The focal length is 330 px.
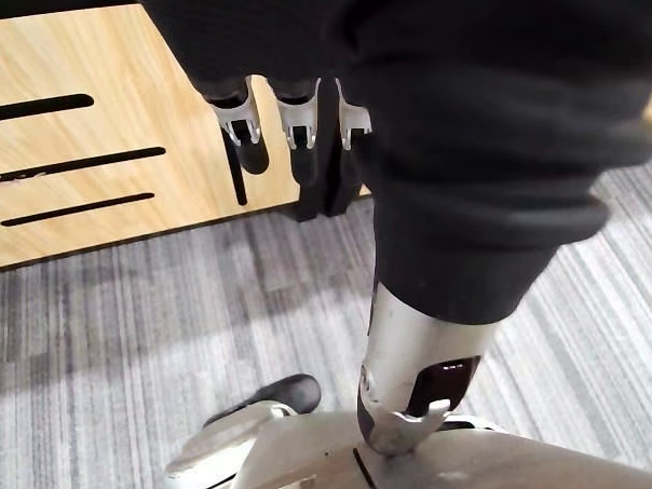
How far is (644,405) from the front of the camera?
23.94 inches

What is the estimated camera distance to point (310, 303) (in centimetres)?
63.8

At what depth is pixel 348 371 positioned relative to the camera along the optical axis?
0.589 metres

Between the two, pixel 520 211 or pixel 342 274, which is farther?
pixel 342 274

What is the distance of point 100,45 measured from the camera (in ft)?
0.860

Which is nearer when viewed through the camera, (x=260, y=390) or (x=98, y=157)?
(x=98, y=157)

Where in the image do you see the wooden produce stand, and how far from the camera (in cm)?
(102,152), 36.9 cm

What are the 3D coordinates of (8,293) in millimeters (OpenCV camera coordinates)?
(-587, 91, 616)

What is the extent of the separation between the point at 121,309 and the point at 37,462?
0.261 metres

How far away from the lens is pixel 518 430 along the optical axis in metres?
0.567

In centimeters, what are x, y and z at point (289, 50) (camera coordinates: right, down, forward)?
(-0.8, -4.4, 7.8)

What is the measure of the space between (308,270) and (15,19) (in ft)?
1.682

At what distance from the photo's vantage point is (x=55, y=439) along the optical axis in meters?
0.524

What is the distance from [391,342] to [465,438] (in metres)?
0.058

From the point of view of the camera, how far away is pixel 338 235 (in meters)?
0.699

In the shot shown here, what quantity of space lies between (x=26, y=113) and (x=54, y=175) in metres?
0.106

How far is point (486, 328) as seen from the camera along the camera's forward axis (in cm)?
6.8

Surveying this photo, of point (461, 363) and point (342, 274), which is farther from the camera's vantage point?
point (342, 274)
